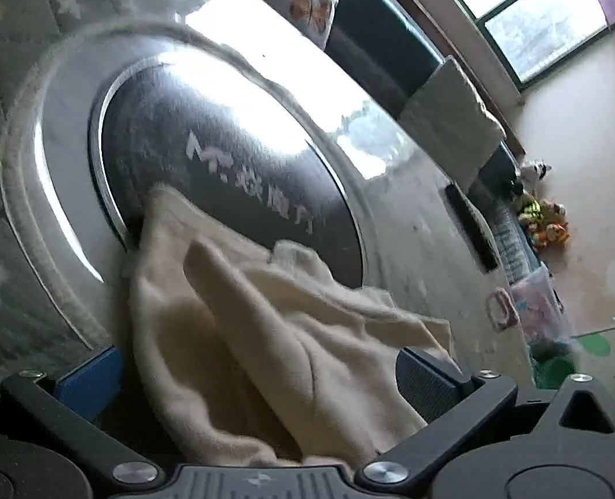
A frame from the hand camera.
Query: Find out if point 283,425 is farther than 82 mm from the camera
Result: yes
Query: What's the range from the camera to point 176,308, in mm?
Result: 172 mm
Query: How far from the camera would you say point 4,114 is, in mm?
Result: 160 mm
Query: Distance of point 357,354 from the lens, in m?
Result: 0.22 m
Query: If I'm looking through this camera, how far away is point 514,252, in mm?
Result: 2125 mm
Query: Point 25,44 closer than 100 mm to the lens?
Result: no
